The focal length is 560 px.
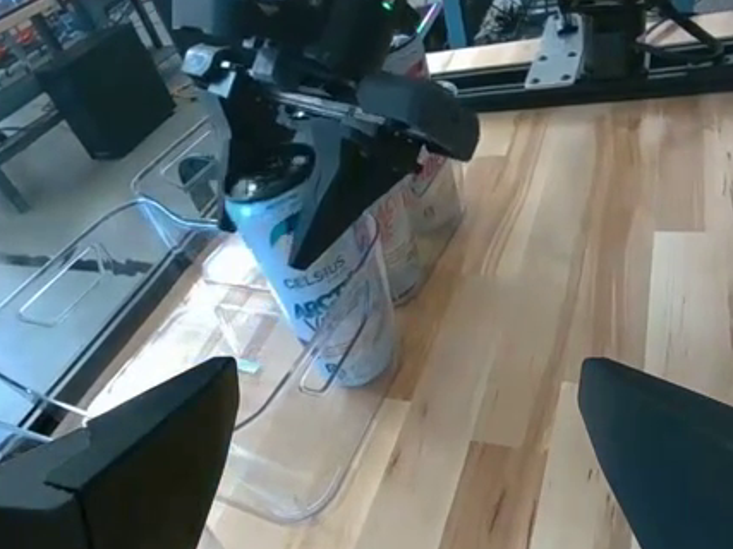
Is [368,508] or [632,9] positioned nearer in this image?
[368,508]

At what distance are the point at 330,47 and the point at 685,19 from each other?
44.7 cm

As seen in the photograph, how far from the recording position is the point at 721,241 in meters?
0.378

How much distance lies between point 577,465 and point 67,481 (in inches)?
11.21

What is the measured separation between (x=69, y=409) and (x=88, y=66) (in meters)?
3.335

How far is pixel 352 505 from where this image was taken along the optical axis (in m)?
0.313

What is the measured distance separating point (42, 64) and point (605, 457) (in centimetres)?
391.3

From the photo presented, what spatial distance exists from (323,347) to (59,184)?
3.531 metres

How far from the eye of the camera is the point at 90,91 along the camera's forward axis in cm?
320.8

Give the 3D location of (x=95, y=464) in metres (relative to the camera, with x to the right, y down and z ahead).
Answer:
(-0.032, 0.022, 0.064)

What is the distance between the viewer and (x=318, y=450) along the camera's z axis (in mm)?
346

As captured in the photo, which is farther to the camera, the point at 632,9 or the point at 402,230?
the point at 632,9

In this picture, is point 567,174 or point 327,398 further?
point 567,174

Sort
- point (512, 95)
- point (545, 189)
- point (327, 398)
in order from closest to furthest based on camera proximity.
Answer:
point (327, 398) < point (545, 189) < point (512, 95)

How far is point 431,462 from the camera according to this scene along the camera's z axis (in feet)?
1.044

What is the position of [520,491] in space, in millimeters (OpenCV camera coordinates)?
(82, 115, 291)

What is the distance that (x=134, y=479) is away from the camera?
6.9 centimetres

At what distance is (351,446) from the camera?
0.342m

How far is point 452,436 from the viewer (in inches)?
12.86

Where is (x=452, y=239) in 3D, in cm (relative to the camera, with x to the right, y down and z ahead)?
(7.2, -2.9, 46.7)

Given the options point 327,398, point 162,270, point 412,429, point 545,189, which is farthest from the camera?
point 162,270

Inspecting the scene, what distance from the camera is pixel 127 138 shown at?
11.247 feet

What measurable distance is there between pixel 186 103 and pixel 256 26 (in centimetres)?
381.2
